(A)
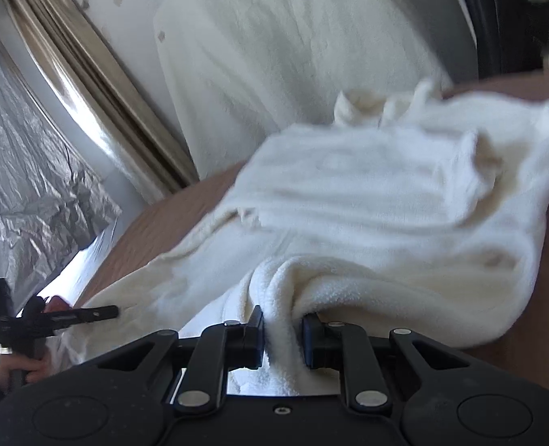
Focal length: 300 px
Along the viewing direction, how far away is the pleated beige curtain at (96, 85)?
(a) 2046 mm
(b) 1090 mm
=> (b) 1090 mm
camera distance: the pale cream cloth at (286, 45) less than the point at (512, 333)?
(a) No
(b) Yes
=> (a) No
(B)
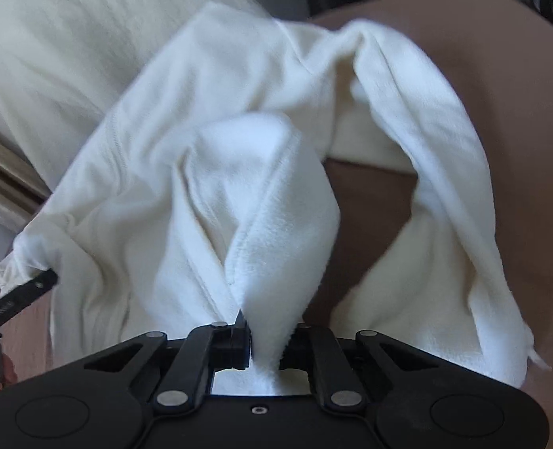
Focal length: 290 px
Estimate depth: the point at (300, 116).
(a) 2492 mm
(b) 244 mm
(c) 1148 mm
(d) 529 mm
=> (b) 244 mm
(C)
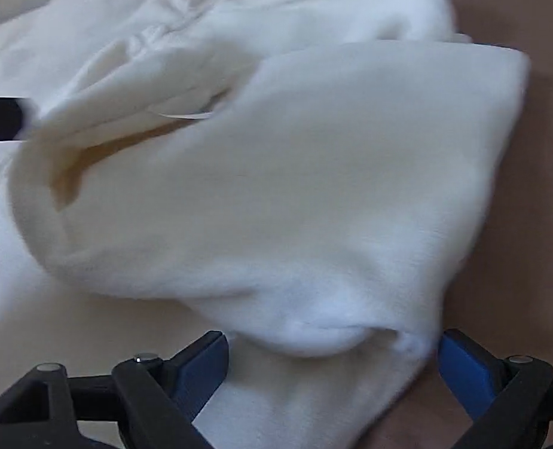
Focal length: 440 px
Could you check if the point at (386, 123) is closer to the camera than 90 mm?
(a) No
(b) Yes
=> (a) No
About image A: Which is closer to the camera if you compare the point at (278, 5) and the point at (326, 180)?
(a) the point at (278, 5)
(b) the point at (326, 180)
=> (b) the point at (326, 180)
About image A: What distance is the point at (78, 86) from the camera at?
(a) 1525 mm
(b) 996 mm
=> (b) 996 mm
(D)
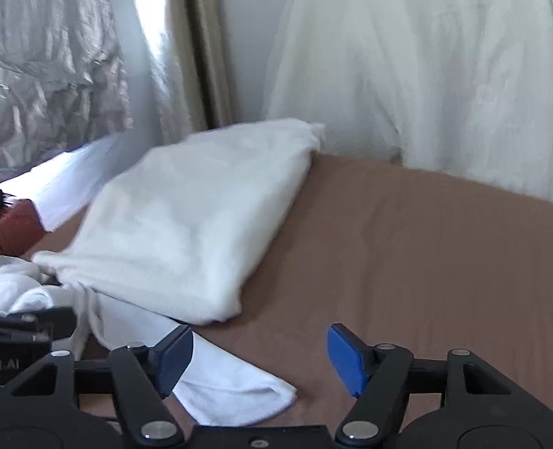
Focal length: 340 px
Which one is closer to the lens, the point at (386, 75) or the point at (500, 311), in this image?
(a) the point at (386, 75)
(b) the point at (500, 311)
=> (b) the point at (500, 311)
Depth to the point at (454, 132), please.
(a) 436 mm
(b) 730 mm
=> (b) 730 mm
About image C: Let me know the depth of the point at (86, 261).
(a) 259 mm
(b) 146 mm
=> (b) 146 mm
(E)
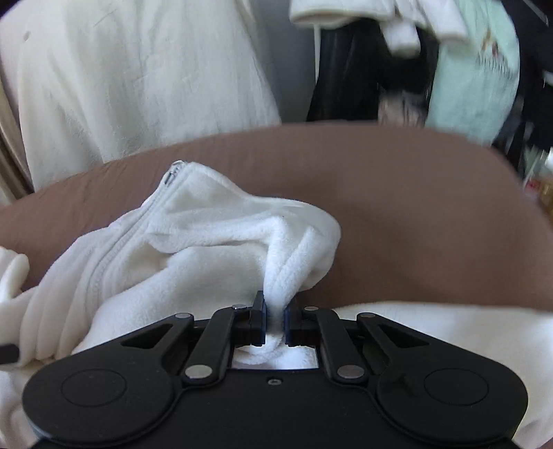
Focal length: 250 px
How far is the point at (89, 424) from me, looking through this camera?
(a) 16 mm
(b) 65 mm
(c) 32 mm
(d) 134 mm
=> (c) 32 mm
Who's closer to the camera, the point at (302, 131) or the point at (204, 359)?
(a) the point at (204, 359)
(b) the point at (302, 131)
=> (a) the point at (204, 359)
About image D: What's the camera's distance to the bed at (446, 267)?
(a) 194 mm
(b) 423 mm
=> (b) 423 mm
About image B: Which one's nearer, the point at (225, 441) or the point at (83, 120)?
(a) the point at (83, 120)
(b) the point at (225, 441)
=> (b) the point at (225, 441)
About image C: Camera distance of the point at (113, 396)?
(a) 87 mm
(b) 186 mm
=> (a) 87 mm
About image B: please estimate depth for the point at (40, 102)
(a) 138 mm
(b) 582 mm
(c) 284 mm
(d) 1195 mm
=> (b) 582 mm
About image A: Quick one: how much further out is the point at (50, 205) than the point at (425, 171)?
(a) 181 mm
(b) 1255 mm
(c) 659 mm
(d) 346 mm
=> (c) 659 mm
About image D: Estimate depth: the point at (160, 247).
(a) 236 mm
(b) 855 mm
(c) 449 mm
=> (c) 449 mm
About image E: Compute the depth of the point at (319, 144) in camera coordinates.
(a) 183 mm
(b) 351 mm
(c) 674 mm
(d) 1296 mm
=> (b) 351 mm
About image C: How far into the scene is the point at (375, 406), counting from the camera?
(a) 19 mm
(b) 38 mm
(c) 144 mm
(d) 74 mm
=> (c) 144 mm
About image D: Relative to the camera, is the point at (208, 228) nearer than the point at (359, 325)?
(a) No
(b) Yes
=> (a) No
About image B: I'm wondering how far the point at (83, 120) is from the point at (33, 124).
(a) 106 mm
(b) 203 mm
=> (b) 203 mm
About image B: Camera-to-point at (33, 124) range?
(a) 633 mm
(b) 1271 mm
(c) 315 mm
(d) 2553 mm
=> (a) 633 mm
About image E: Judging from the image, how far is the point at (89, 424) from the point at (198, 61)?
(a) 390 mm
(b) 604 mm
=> (b) 604 mm
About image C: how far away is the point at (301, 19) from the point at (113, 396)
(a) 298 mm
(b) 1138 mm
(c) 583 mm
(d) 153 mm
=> (a) 298 mm
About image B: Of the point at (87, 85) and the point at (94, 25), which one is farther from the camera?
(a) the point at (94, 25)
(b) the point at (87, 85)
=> (b) the point at (87, 85)
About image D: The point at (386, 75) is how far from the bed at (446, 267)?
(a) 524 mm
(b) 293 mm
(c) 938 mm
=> (a) 524 mm
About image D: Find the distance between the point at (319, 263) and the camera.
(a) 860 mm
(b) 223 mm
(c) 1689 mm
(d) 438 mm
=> (d) 438 mm
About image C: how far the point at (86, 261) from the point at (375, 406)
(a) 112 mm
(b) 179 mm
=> (a) 112 mm
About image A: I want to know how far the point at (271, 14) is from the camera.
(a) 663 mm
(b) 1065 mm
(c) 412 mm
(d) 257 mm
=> (a) 663 mm
